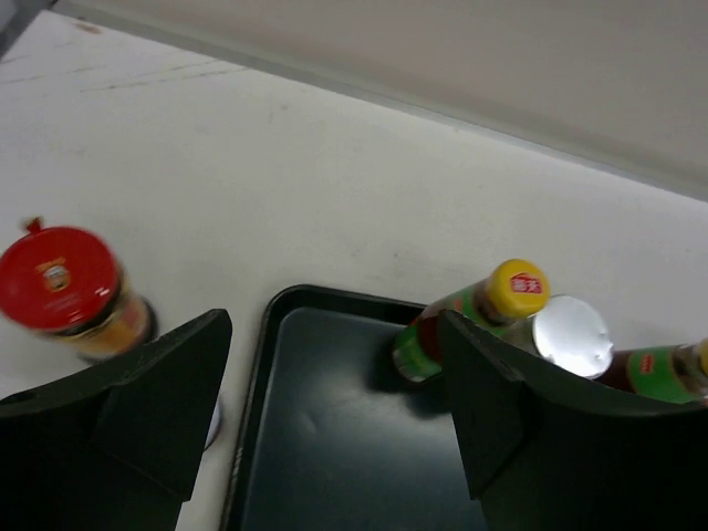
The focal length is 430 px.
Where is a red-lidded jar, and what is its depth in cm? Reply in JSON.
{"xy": [64, 287], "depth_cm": 24.8}
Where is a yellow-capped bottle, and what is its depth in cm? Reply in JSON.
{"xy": [514, 292], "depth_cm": 23.7}
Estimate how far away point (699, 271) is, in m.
0.518
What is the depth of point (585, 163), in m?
0.557
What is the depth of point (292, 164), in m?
0.474
